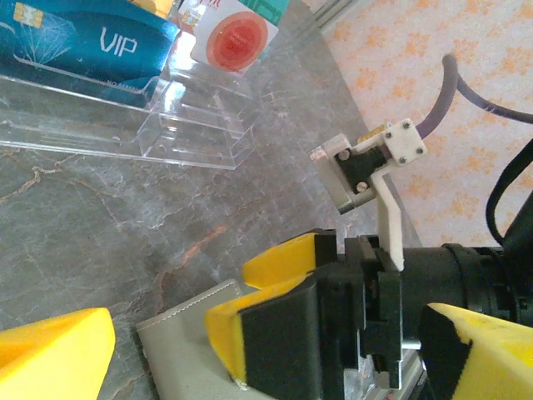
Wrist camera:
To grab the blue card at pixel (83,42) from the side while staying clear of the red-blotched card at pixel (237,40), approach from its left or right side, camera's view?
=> left
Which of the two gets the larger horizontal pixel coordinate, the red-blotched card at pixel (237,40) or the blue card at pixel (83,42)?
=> the red-blotched card
